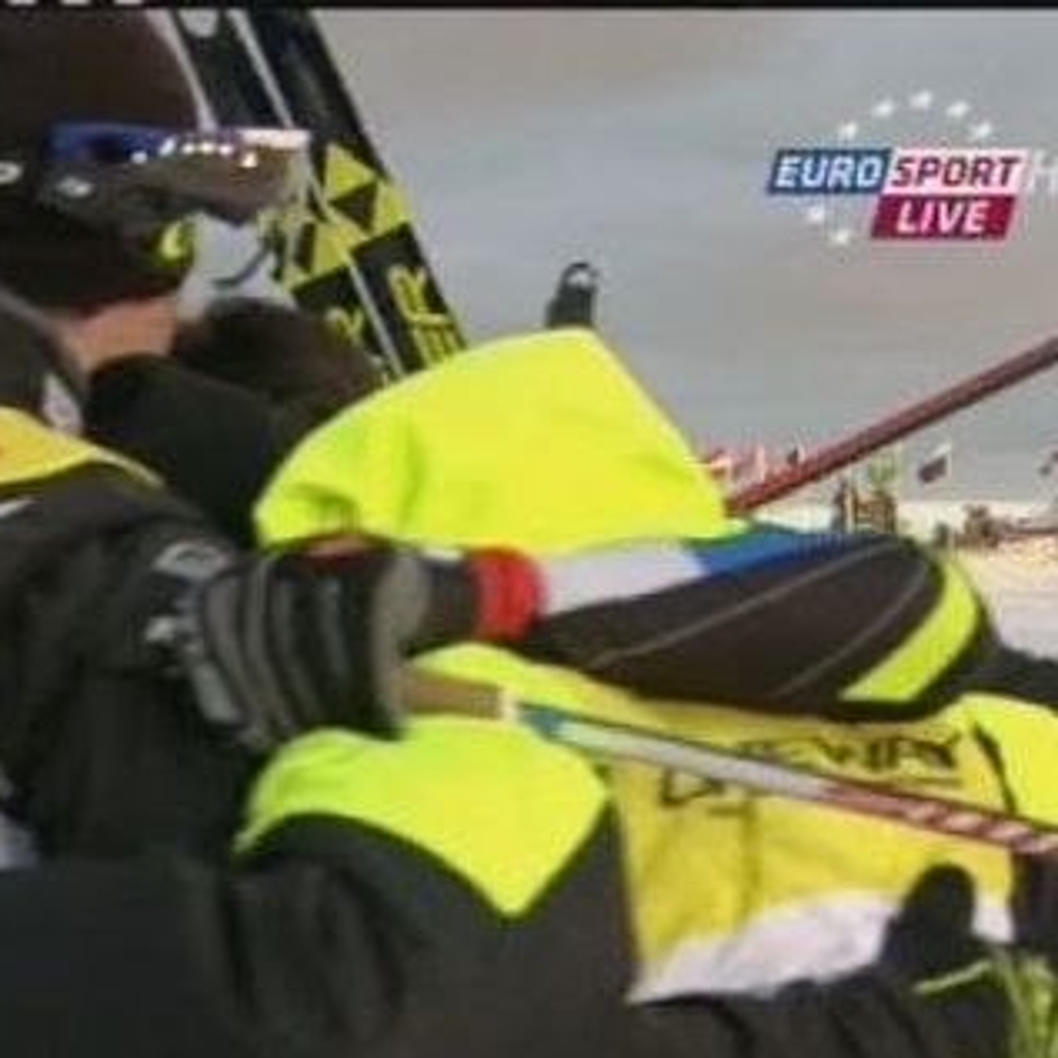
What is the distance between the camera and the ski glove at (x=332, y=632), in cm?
296.7 cm

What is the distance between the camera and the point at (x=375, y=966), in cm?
285.8 cm

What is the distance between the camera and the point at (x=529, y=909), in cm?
290.2 cm

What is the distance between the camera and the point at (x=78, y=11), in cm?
343.1 cm

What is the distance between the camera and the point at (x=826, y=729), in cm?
323.4 cm

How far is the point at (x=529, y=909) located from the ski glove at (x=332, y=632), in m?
0.213 m

